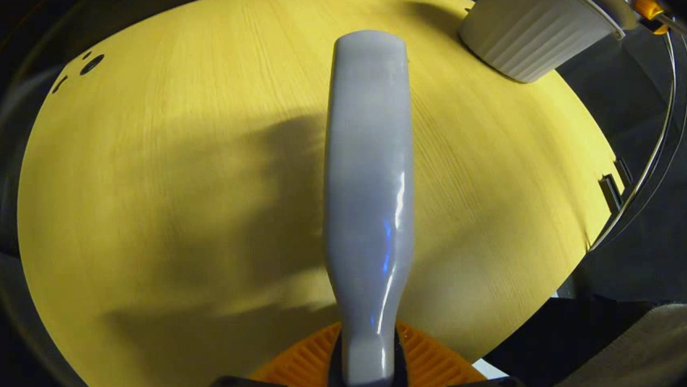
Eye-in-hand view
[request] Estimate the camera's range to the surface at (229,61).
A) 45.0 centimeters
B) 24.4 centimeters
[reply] B
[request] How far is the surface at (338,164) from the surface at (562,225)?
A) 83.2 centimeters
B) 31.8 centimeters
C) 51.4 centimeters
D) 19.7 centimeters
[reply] B
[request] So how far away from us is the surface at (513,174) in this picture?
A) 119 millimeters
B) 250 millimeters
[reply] B
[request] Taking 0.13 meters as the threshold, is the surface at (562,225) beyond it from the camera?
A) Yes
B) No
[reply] A
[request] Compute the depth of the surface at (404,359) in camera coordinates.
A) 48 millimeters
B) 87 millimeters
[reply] B
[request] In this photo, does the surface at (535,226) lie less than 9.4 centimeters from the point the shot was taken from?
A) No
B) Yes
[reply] A
